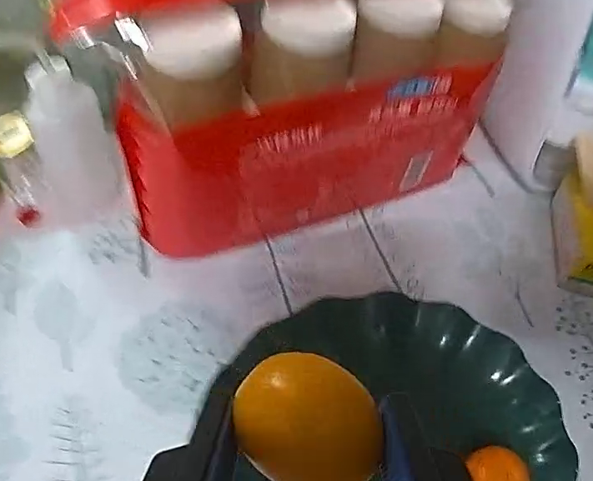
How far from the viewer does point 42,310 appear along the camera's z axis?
0.357 metres

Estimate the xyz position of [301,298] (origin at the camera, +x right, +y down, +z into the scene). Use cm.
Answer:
(0.4, 4.2, 37.3)

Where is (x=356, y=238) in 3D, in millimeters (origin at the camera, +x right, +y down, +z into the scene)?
(48, -2, 411)

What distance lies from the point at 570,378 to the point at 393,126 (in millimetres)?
226

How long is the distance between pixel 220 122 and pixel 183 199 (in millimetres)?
69

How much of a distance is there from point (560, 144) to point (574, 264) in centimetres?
10.2

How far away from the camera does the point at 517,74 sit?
1.320 feet

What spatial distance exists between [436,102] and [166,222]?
0.206 meters

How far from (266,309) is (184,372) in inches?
2.94

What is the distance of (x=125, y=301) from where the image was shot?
366 millimetres

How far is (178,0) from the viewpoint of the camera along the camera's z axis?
0.777ft

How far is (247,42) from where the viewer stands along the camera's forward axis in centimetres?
27.3

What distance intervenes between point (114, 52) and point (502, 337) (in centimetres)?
29.6

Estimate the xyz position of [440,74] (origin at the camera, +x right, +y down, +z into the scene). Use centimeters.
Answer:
(9.6, -11.2, 32.2)

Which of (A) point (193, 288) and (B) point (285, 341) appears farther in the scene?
(A) point (193, 288)

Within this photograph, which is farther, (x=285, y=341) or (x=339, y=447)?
(x=285, y=341)

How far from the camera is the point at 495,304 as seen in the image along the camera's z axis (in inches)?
14.73

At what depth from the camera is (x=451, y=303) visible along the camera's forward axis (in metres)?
0.340

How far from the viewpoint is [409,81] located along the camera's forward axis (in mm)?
317

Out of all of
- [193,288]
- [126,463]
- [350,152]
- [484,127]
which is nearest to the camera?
[126,463]

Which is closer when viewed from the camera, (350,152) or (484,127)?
(350,152)

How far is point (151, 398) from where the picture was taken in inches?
12.54

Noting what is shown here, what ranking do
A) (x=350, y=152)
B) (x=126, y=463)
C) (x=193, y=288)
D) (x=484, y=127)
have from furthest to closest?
(x=484, y=127) → (x=193, y=288) → (x=350, y=152) → (x=126, y=463)
